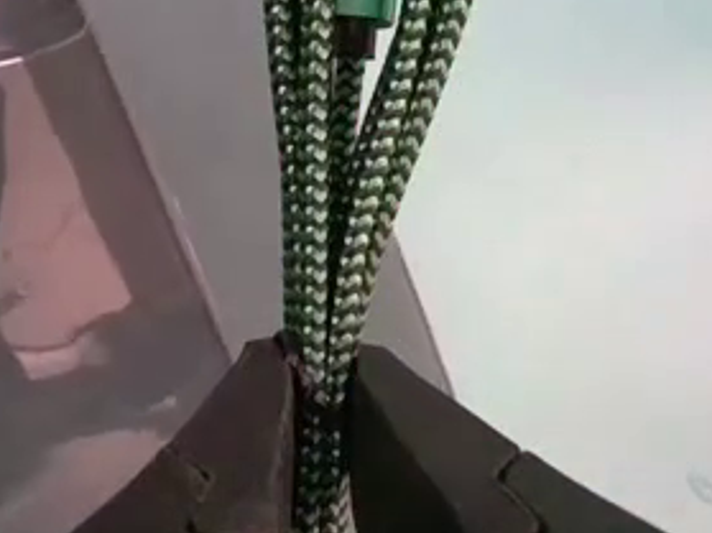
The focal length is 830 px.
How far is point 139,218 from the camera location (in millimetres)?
257

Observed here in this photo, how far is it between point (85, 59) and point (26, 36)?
1.9 centimetres

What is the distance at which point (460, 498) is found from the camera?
67mm

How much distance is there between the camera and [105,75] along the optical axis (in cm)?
24.8

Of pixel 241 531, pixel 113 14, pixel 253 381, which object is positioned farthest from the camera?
pixel 113 14

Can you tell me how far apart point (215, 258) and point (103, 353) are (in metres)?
0.046

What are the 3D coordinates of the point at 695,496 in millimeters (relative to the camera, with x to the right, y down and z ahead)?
(144, 99, 381)

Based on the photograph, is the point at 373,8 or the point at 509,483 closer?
the point at 509,483

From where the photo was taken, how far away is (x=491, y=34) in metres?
0.307

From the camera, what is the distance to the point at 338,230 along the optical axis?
0.101m

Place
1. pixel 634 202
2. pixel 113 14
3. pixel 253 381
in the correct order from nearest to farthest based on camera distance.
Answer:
pixel 253 381
pixel 113 14
pixel 634 202

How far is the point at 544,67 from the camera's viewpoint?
1.058 feet

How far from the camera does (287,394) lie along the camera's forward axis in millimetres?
89

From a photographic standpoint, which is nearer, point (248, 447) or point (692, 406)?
point (248, 447)

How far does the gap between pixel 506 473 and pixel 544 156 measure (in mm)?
264

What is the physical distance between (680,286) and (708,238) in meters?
0.028

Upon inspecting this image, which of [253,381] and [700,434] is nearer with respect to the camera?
[253,381]

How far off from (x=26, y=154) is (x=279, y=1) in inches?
6.23

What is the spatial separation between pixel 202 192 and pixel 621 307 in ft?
0.603

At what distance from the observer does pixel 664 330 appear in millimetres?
366

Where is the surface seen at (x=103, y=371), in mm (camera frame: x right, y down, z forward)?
(-78, 32, 248)

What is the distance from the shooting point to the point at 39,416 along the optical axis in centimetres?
23.3

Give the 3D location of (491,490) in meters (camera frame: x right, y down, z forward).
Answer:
(0.011, 0.018, 0.070)
